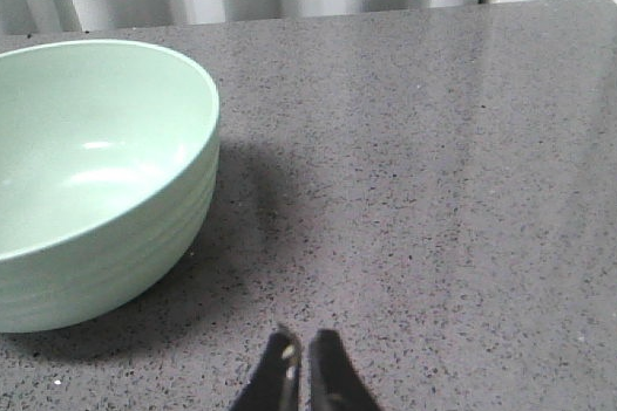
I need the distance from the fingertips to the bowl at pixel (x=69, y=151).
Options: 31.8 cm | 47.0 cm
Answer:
31.8 cm
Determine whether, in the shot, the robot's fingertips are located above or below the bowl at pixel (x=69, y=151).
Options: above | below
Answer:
below
